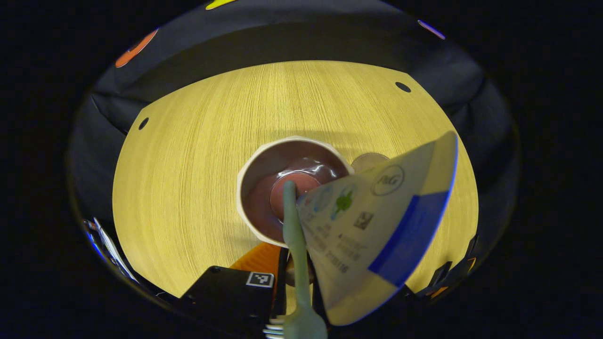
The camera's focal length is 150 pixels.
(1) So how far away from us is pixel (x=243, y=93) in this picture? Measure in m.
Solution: 0.251 m
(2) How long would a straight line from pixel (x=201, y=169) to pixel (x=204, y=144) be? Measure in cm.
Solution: 5.1 cm
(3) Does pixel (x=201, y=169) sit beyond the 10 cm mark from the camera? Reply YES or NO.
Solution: YES
